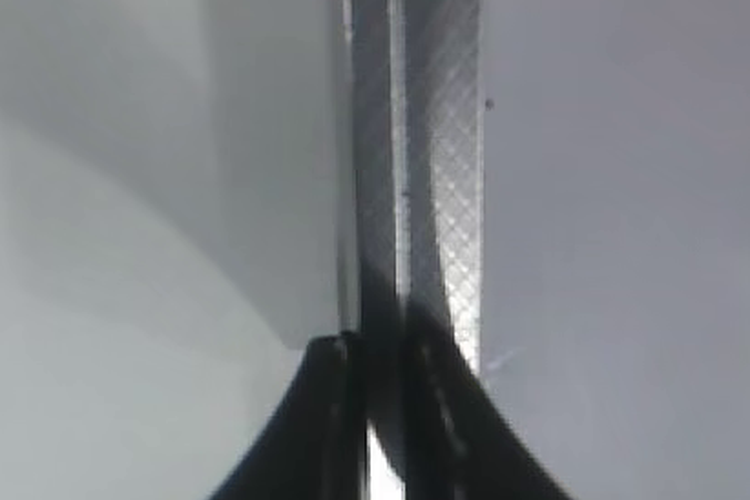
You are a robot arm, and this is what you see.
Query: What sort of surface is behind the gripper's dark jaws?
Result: Plain, pale grey surface
Query: What forward advance puts the fingertips level with the spot near (444,125)? Tell me briefly.
Result: 0.8 in forward.
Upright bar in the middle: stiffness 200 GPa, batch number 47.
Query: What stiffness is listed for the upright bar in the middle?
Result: The upright bar's stiffness is listed as 200 GPa.
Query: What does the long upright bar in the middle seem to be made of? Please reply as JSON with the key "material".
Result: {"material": "metal"}
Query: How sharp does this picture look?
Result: It looks soft and blurry, with little fine detail.
